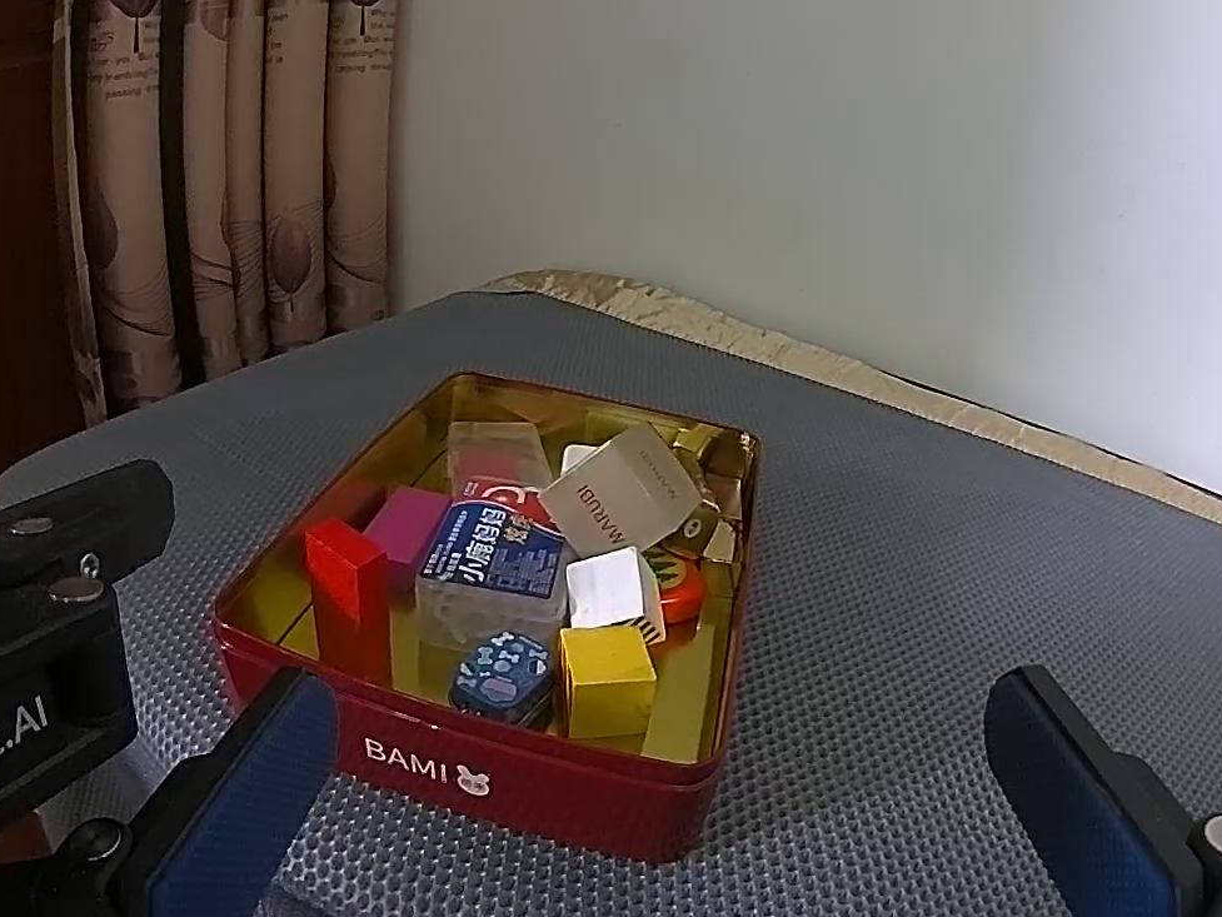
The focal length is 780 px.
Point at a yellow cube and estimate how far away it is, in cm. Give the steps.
Position in the image: (605, 677)
Endpoints: (560, 687), (656, 687)
Apparent size = 656 − 560 = 96 px
Physical size ≈ 3.5 cm
Depth = focal length × physical size ÷ apparent size = 780 × 3.5 ÷ 96 = 28.4 cm
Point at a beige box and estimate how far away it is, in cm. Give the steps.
Position in the image: (624, 506)
Endpoints: (568, 541), (676, 460)
Apparent size = √((676 − 568)² + (541 − 460)²) = 135 px
Physical size ≈ 5.8 cm
Depth = focal length × physical size ÷ apparent size = 780 × 5.8 ÷ 135 = 33.5 cm
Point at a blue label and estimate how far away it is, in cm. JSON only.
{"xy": [490, 579], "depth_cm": 30.3}
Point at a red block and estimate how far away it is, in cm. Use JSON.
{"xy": [348, 589], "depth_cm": 26.3}
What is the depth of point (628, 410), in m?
0.446
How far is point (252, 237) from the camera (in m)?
0.803
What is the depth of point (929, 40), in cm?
58.0
